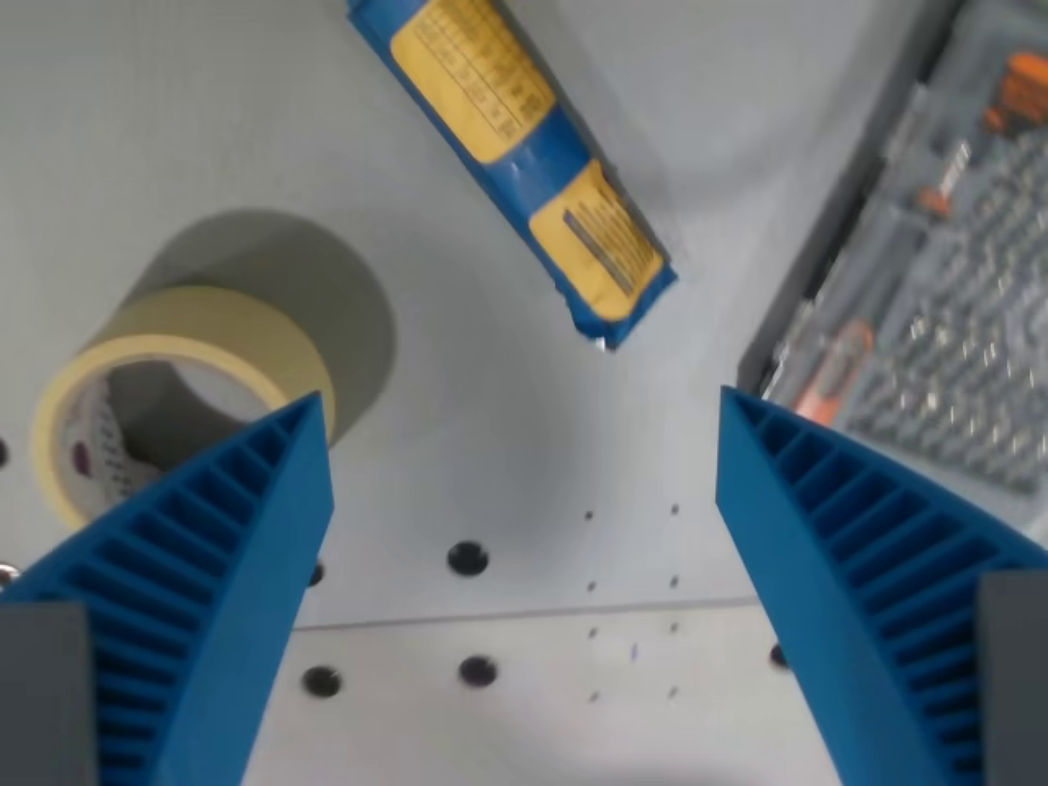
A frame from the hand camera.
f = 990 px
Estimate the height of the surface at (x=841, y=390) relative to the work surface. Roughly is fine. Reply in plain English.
It's 0.02 meters up.
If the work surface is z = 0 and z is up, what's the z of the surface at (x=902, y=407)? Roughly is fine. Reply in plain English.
It's 0.02 meters up.
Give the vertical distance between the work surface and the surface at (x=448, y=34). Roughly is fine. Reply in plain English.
Its height is 0.03 meters.
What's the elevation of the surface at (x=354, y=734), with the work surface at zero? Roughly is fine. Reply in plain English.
Its height is 0.00 meters.
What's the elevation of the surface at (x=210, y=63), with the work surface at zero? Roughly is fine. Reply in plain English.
Its height is 0.00 meters.
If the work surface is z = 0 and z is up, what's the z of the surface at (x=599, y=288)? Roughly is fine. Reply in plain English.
It's 0.03 meters up.
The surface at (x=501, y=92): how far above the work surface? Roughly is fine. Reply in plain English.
Its height is 0.03 meters.
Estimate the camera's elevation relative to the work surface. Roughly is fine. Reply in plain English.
The camera is at 0.35 meters.
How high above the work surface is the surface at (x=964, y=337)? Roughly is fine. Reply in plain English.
Its height is 0.02 meters.
